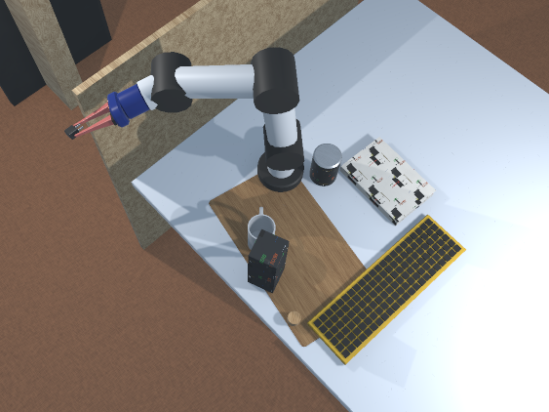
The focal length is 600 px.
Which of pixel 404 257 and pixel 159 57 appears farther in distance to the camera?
pixel 404 257

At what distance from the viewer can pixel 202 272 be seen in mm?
2262

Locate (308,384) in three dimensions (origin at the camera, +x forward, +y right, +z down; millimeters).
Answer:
(2115, 117, 617)

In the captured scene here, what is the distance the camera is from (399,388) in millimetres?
1424

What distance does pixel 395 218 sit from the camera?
157.6 cm

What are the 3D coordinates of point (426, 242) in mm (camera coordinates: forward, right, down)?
(1560, 387, 93)

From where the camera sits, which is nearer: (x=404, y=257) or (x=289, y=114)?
(x=289, y=114)

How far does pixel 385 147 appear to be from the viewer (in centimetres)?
166.2

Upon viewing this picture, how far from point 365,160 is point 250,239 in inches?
15.74

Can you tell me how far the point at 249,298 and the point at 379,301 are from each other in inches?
12.56

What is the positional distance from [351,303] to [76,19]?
171.3cm

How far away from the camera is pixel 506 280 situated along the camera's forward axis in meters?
1.54

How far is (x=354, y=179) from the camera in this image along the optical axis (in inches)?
63.69

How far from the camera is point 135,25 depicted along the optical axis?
2.73 metres

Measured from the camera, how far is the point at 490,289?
153.4cm

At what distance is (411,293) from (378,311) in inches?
3.75

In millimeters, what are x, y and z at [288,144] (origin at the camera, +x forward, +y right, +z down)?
(1437, 32, -148)

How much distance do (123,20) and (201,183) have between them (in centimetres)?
146.4

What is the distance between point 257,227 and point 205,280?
2.517 ft

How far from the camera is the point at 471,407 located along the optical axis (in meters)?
1.42

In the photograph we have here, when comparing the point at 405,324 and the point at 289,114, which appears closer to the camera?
the point at 289,114
